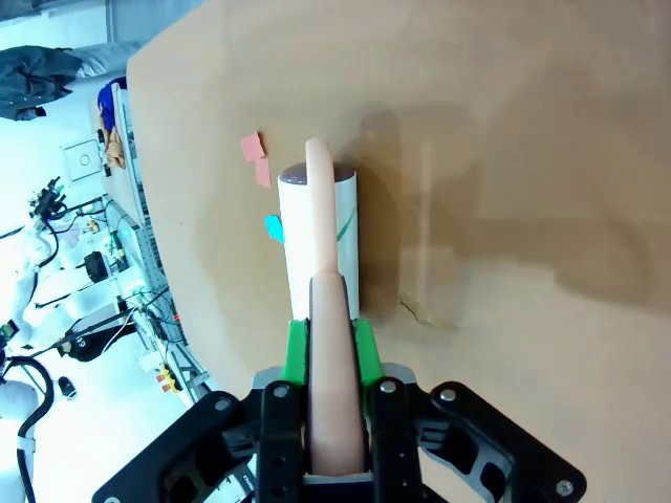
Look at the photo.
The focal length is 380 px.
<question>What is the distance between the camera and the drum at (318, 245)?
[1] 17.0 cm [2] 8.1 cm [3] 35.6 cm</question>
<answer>[1]</answer>
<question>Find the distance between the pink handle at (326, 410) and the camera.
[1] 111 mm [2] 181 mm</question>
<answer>[1]</answer>
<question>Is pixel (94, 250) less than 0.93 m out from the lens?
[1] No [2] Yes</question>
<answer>[1]</answer>
